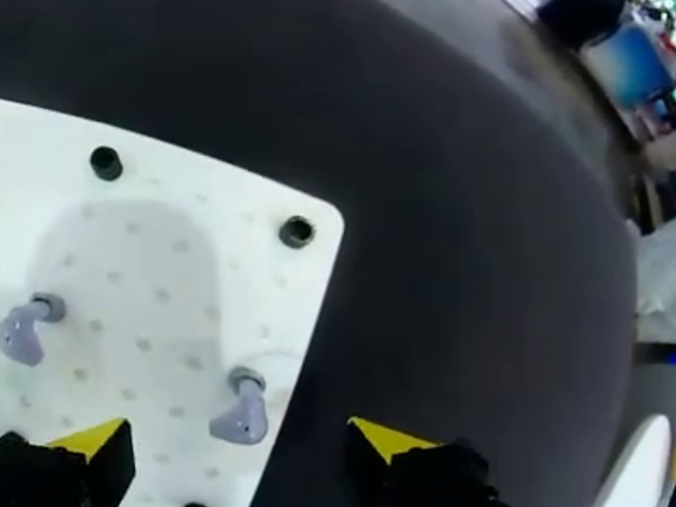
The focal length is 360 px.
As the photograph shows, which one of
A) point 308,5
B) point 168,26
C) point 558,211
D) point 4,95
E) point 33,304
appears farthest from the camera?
point 558,211

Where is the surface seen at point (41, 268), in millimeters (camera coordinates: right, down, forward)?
(-109, 2, 102)

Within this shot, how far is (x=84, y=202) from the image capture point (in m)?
0.114

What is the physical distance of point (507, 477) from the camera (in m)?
0.174

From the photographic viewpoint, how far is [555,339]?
20.5 centimetres

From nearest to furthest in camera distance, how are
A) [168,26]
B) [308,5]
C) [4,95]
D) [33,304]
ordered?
[33,304], [4,95], [168,26], [308,5]

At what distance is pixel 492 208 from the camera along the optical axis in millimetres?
199

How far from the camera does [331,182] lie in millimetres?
161

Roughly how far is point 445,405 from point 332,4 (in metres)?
0.237

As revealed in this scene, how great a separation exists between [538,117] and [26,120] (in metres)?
0.331

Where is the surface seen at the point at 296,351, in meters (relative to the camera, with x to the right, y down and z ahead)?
(-0.015, 0.038, 0.135)

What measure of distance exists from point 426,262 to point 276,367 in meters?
0.087

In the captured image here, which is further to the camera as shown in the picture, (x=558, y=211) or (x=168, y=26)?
(x=558, y=211)

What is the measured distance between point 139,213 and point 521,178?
0.222m

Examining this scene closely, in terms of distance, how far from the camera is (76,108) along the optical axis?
122 millimetres

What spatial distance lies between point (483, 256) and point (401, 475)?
0.139m

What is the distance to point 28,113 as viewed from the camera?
109 millimetres

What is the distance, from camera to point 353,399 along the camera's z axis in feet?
0.478

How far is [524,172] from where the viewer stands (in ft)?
0.722

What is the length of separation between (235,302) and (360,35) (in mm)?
172

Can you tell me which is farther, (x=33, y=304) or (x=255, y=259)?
(x=255, y=259)

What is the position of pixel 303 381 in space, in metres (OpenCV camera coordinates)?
(-0.013, 0.051, 0.139)
